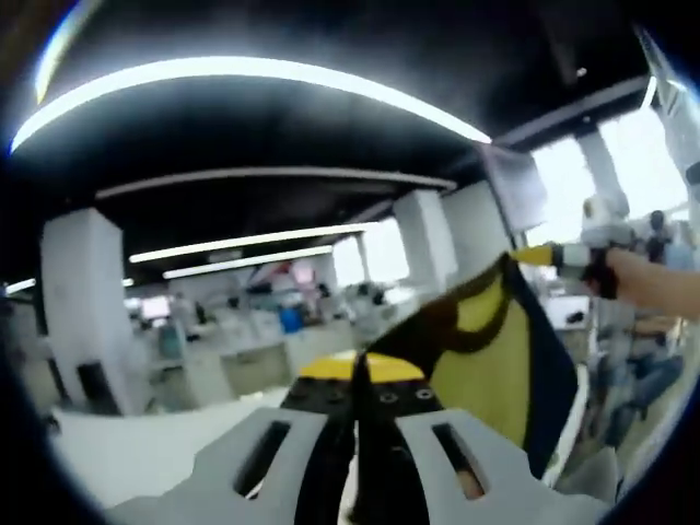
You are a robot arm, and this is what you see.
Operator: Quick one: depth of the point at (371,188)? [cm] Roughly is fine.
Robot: The point at (371,188) sits about 449 centimeters away.
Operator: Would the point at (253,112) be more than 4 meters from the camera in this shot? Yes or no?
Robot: No.
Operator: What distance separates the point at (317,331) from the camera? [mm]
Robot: That's 2501 millimeters.
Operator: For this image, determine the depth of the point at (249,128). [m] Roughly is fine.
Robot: 2.15 meters from the camera.
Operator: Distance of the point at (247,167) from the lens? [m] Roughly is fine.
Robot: 2.38 meters.
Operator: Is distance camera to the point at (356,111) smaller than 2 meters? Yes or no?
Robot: No.
